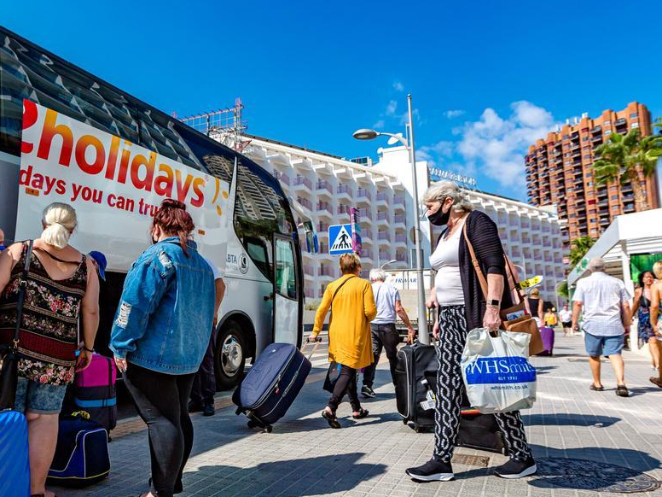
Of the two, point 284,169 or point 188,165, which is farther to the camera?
point 284,169

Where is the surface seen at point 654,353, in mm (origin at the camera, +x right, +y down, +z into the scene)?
(5104, 1673, 9377)

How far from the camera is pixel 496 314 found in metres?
3.62

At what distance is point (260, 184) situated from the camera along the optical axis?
9.51 meters

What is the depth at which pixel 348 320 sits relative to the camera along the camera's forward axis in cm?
576

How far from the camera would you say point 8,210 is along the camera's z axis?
4.69 meters

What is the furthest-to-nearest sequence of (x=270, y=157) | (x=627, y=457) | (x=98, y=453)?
(x=270, y=157) > (x=627, y=457) > (x=98, y=453)

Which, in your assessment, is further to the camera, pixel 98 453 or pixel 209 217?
pixel 209 217

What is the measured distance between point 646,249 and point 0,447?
27.1m

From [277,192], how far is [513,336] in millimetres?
7039

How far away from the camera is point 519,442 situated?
3795 millimetres

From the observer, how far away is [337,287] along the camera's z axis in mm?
5873

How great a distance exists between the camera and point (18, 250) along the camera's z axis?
2845 millimetres

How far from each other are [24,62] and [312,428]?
15.3 ft

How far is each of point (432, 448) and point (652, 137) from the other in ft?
124

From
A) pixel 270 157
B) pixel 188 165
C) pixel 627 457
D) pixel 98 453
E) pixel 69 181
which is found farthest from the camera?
pixel 270 157

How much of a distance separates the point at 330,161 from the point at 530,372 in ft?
226

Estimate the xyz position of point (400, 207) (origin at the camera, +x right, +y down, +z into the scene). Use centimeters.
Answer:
(973, -587, 8037)

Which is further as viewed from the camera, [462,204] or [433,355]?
[433,355]

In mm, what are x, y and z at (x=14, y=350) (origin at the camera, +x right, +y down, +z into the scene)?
(-1744, 563, 2787)

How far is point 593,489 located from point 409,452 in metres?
1.33

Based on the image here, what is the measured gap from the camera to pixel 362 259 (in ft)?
224

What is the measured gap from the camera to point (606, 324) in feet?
24.2
